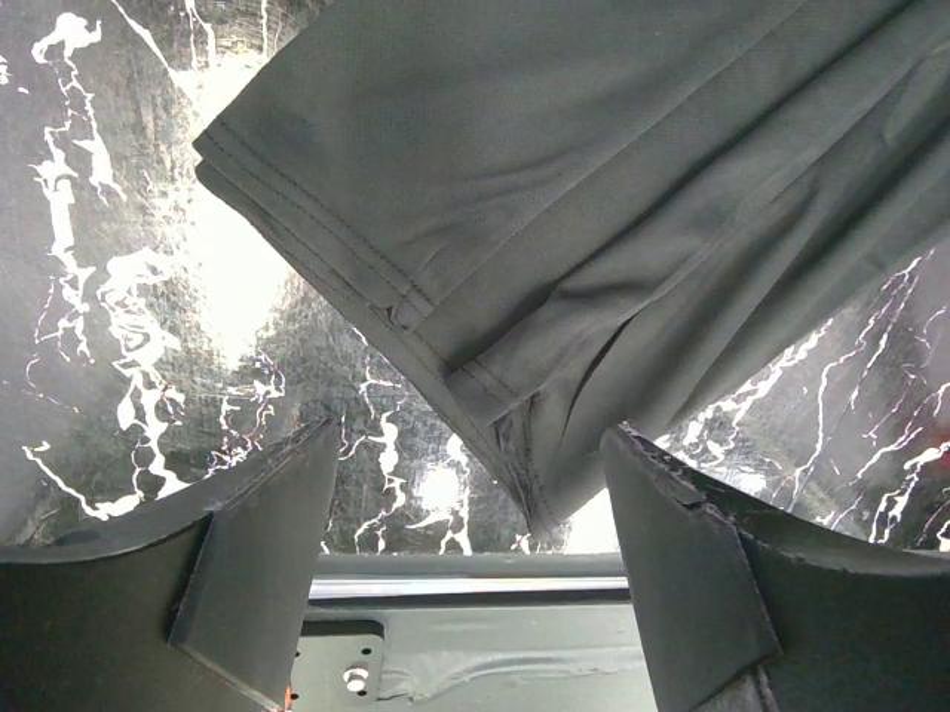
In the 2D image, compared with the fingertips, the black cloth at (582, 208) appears higher.
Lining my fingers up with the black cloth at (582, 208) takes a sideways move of 1.7 inches right.
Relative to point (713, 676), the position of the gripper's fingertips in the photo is higher.
